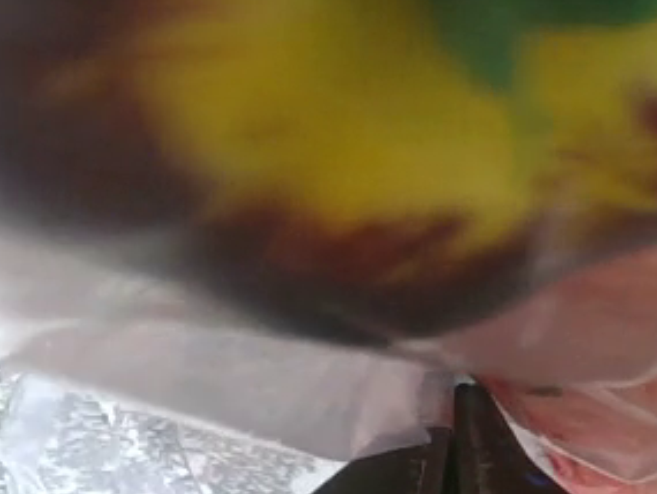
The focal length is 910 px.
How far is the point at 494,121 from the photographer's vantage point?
0.395 ft

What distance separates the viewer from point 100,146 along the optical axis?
0.126 metres

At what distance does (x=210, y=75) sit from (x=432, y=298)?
4.6 centimetres

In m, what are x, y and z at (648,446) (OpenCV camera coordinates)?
(0.054, 0.033, 0.145)

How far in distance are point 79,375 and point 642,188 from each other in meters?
0.097

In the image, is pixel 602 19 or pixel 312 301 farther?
pixel 312 301

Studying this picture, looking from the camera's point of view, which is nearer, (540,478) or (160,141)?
(540,478)

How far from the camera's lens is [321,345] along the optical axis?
0.487ft

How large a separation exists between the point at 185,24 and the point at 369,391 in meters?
0.069

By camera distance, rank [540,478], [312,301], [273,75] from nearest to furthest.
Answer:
[540,478] < [273,75] < [312,301]

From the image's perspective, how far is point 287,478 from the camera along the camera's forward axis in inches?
6.84

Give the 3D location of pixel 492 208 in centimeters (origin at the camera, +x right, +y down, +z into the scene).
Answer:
(2.3, -0.5, 12.8)

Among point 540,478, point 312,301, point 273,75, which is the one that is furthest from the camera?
point 312,301

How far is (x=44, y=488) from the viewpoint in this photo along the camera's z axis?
17.8 centimetres

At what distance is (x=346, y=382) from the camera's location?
0.154m

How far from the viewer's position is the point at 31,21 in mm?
116

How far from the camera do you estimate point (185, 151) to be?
0.413ft

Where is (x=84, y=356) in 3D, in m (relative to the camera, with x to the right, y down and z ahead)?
(-0.040, 0.018, 0.155)

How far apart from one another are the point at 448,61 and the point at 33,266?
70 millimetres

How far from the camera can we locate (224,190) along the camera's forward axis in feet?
0.424

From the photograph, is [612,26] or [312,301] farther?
[312,301]

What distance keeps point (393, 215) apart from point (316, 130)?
0.017 metres

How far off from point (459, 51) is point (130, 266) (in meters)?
0.059
